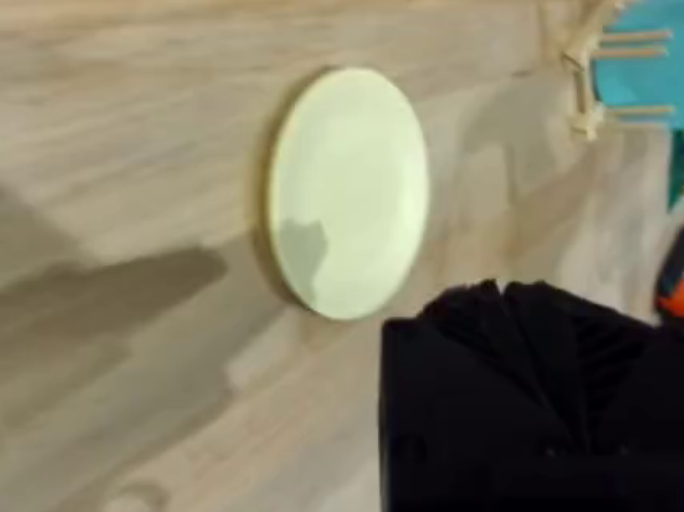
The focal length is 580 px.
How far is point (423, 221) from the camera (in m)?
0.320
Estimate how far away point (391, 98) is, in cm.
28.4
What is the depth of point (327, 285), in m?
0.268
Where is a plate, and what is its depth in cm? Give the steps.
Location: (348, 176)
Edges: (348, 68), (348, 319)
Size in pixels = 319 - 68 = 251 px
True size ≈ 11.6 cm
Depth = focal length × true size / size in pixels = 580 × 11.6 / 251 = 26.8 cm
